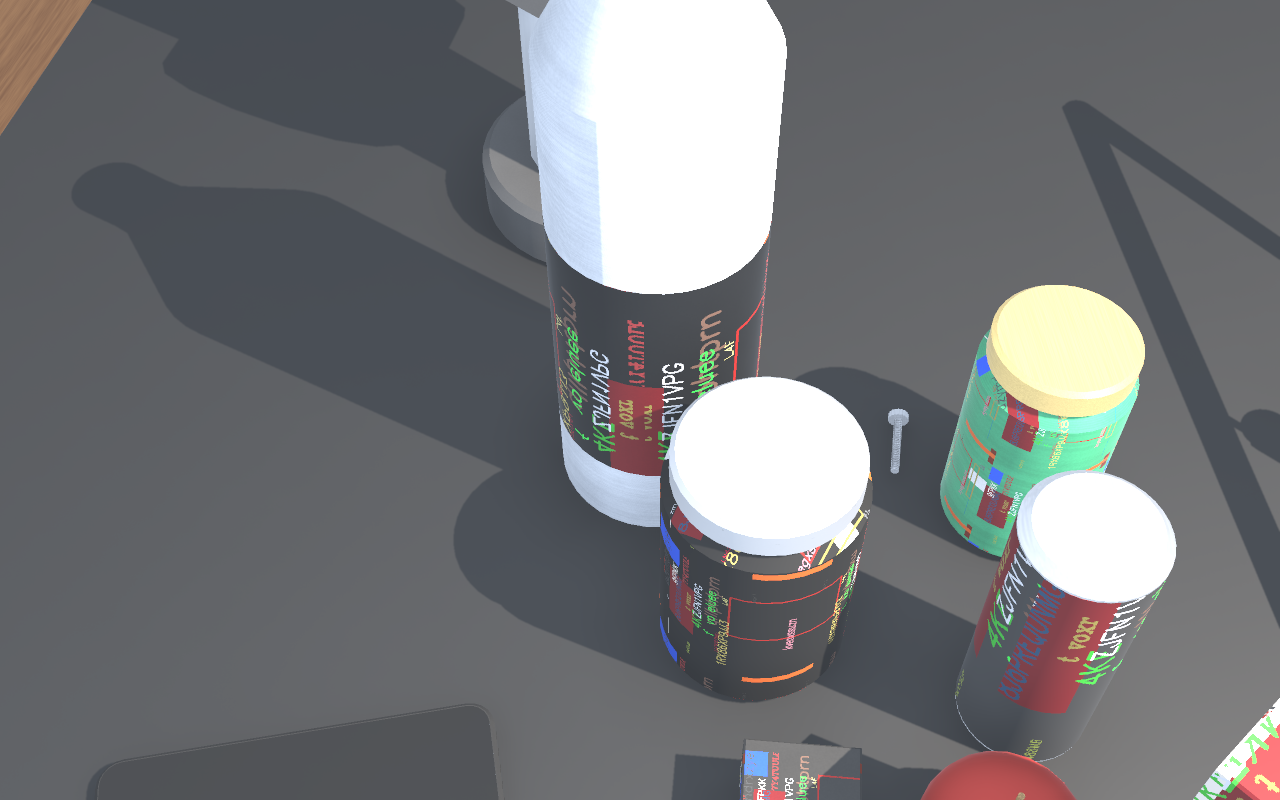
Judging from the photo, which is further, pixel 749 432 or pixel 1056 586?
pixel 749 432

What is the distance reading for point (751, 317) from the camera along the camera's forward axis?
21.91 inches

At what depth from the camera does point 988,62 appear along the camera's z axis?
33.03 inches

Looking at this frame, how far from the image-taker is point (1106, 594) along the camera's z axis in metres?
0.464

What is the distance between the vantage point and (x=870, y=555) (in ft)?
2.059

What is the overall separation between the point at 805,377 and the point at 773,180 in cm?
19.2

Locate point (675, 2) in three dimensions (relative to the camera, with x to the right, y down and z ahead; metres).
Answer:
(0.011, -0.124, 0.439)

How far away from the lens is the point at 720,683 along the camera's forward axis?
57.3 cm

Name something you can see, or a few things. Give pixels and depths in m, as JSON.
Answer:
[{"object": "jar", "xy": [761, 535], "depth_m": 0.489}]

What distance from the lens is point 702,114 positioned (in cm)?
45.5

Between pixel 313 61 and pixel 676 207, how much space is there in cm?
43.9

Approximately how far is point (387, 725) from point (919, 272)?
356mm

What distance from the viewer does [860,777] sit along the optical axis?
20.64 inches

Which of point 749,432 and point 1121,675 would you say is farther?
point 1121,675

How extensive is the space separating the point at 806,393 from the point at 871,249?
24.0 centimetres

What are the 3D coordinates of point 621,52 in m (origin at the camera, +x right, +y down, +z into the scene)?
(-0.006, -0.110, 0.447)

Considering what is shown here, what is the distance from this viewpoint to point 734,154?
47.4 centimetres

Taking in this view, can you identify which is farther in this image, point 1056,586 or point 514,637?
point 514,637
